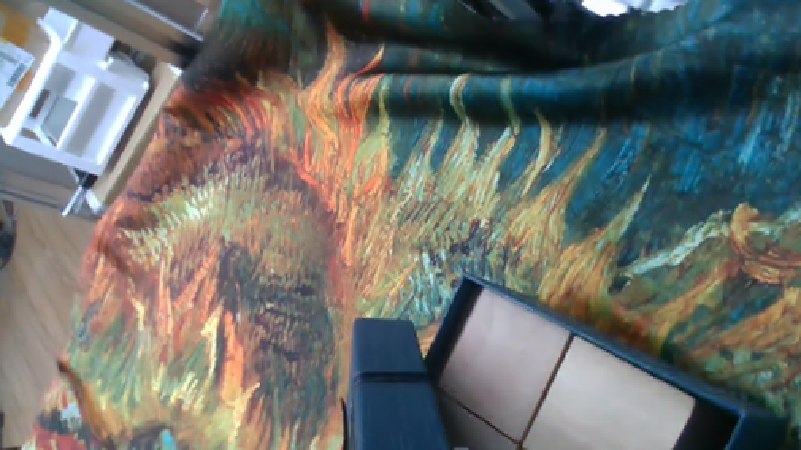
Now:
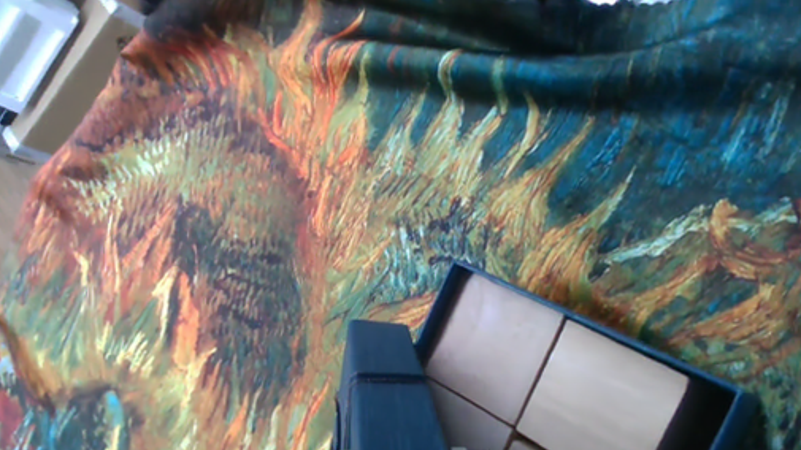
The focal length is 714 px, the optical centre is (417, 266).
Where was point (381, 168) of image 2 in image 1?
[404, 195]
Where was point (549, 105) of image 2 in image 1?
[560, 121]
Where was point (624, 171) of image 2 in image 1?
[639, 181]
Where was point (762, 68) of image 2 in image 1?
[767, 62]
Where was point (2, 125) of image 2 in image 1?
[84, 188]
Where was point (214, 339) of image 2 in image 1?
[258, 374]
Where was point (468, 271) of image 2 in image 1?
[479, 286]
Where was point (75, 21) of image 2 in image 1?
[146, 86]
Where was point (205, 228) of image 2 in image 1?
[246, 266]
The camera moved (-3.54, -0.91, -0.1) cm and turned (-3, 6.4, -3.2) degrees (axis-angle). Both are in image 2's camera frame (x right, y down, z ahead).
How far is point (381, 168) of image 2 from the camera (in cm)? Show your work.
Match in image 1: (404, 195)
Lens distortion: small
Corrected for the turn = (404, 195) rotated by (3, -6.4, 3.2) degrees = (329, 153)
Parallax in x = 329 − 381 = -52 px
Pixels from centre = 329 − 417 = -88 px
Depth = (focal length × move right − pixels from centre × move ahead) ÷ parallax = (714 × (-3.54) − (-88) × (-0.1)) ÷ (-52) = (-2527.56 − 8.8) ÷ (-52) = -2536.36 ÷ (-52) = 48.8 cm
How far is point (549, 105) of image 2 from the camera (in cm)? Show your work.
Match in image 1: (560, 121)
Lens distortion: small
Corrected for the turn = (560, 121) rotated by (3, -6.4, 3.2) degrees = (489, 90)
Parallax in x = 489 − 549 = -60 px
Pixels from centre = 489 − 417 = 72 px
Depth = (focal length × move right − pixels from centre × move ahead) ÷ parallax = (714 × (-3.54) − 72 × (-0.1)) ÷ (-60) = (-2527.56 − (-7.2)) ÷ (-60) = -2520.36 ÷ (-60) = 42.0 cm
